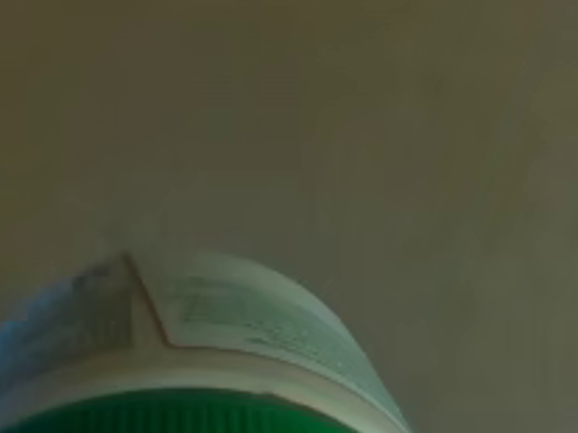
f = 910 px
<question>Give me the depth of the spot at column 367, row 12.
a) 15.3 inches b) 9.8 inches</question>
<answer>b</answer>
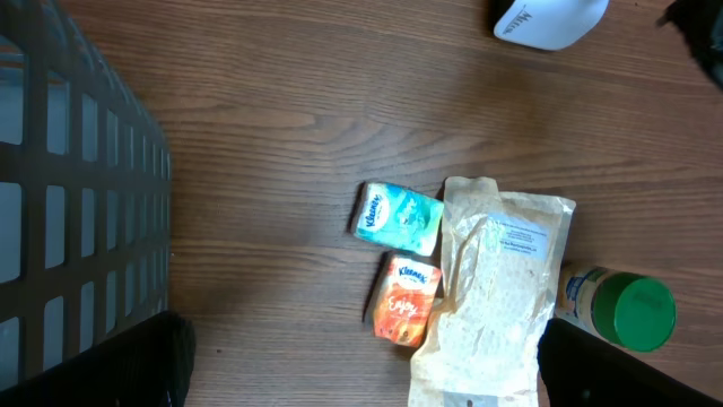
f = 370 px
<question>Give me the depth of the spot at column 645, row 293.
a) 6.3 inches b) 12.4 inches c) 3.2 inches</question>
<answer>b</answer>
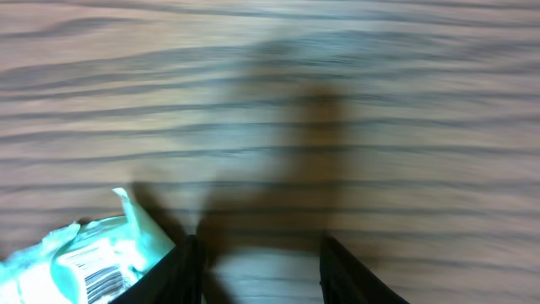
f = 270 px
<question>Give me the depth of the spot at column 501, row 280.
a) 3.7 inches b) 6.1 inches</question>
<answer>a</answer>
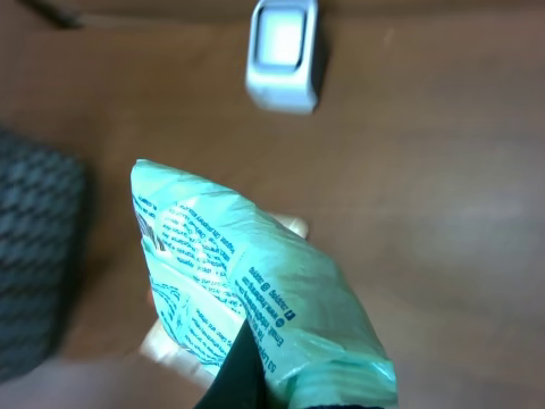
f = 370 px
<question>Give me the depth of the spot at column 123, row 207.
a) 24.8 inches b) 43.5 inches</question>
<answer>a</answer>
